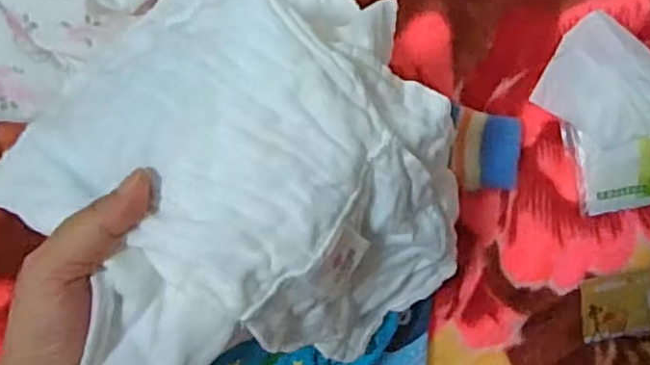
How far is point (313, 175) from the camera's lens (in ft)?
0.938

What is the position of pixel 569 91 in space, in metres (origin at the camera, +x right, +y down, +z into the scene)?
(0.175, -0.066, 0.463)

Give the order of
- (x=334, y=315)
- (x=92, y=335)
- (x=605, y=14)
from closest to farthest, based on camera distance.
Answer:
(x=92, y=335), (x=334, y=315), (x=605, y=14)

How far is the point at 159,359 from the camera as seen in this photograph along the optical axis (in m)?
0.295

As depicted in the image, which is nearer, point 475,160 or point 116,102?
point 116,102

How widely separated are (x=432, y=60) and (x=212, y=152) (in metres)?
0.239

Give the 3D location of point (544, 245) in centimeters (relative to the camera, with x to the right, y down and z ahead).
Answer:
(16.2, 4.6, 47.8)

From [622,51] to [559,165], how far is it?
9.0 centimetres

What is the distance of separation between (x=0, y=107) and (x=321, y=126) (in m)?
0.257

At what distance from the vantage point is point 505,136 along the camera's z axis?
466 millimetres

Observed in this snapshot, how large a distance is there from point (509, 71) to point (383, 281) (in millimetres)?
196

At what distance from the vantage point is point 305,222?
287mm

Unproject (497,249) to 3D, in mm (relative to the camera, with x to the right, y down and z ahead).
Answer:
(127, 50, 478)

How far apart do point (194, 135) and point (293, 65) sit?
52 mm

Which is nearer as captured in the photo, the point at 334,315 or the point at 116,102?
the point at 116,102

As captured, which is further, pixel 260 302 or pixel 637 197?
pixel 637 197

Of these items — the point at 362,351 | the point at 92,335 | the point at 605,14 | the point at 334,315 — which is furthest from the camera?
the point at 605,14

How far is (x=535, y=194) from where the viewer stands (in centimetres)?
47.8

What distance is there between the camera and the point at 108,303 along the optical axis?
0.287m

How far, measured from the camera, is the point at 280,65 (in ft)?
0.958

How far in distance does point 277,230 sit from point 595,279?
29.5cm

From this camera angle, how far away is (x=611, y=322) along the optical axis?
482 mm

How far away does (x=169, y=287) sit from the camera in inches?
11.40
